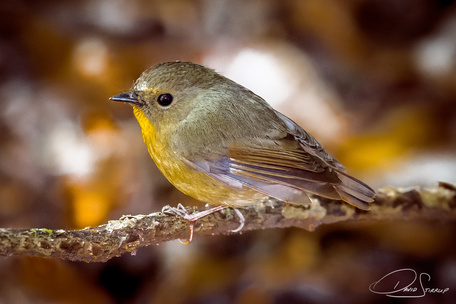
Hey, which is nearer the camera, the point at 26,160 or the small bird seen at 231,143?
The small bird seen at 231,143.
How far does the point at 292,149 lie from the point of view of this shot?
165 millimeters.
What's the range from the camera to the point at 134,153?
210 millimeters.
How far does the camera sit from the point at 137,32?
228 millimeters.
